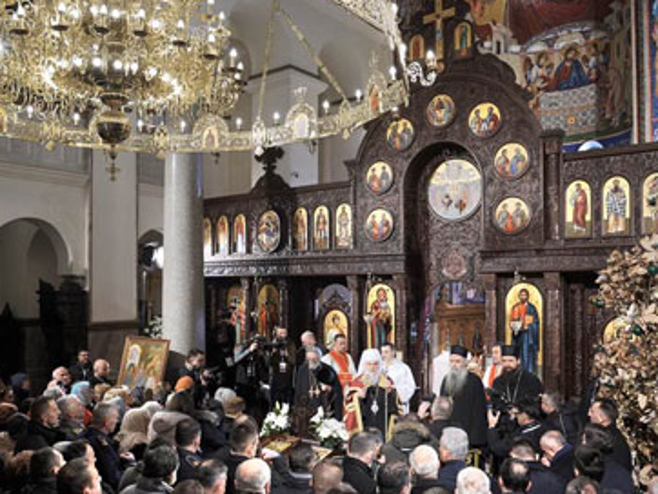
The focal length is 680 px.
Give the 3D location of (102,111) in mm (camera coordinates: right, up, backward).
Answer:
(-2483, 1478, -7659)

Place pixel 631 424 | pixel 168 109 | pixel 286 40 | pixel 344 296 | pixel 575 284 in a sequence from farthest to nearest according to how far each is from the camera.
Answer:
pixel 286 40
pixel 344 296
pixel 575 284
pixel 168 109
pixel 631 424

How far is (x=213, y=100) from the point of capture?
837 cm

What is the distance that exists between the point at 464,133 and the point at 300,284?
474cm

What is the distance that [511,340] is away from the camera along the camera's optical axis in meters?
10.4

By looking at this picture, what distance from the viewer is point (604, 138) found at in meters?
15.2

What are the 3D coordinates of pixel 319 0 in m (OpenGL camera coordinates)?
(-0.23, 6.16, -17.40)

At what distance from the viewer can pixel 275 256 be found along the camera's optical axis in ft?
44.5

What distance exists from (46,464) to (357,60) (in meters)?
15.6

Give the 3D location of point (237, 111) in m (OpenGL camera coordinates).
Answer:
(-2.62, 3.87, -19.87)

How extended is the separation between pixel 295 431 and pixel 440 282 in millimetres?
3620

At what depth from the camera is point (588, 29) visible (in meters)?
15.8

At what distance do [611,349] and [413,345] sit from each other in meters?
6.17

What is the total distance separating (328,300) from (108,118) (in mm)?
6918

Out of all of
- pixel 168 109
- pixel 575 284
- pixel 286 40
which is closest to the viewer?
pixel 168 109

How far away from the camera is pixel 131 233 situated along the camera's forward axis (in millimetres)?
16049

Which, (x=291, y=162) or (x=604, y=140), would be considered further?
(x=291, y=162)

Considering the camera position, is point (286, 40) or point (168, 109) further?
point (286, 40)

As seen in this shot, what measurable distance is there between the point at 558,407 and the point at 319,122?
170 inches

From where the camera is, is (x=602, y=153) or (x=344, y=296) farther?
(x=344, y=296)

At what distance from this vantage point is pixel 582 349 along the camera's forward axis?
32.5 ft

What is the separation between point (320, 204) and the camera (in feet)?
43.0

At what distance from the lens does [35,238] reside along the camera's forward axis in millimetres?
17458
